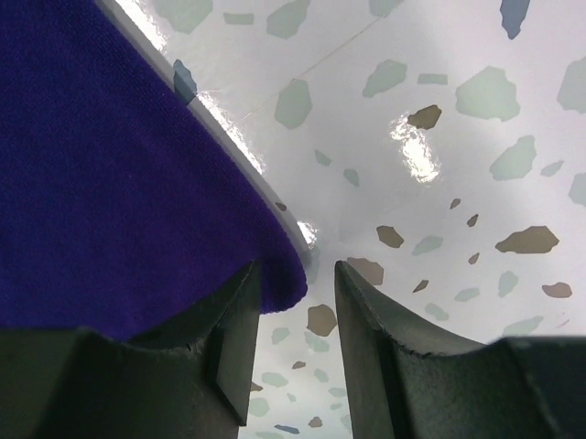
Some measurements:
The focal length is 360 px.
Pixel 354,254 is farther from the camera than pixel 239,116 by 1 inch.
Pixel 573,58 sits 5 inches from the camera.
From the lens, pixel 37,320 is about 8 inches away.
